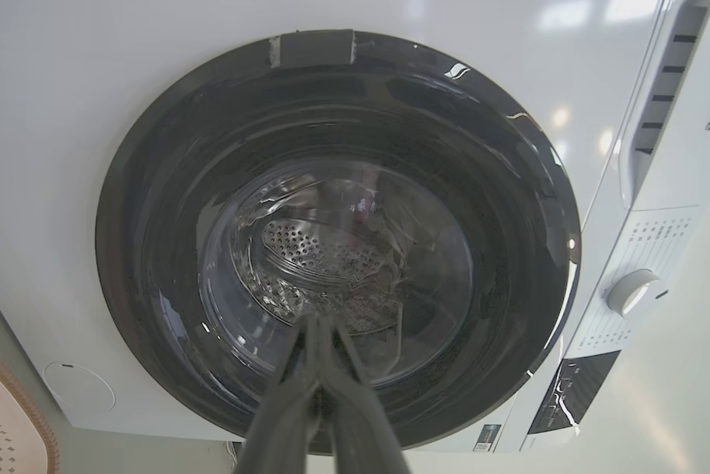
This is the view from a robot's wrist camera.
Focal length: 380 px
**Question:** How far back from the lens is the white dial? I need it in centimeters. A rough figure will do.
**Answer:** 35

**Question:** Exceeds 3 cm in width: the white dial?
**Answer:** Yes.

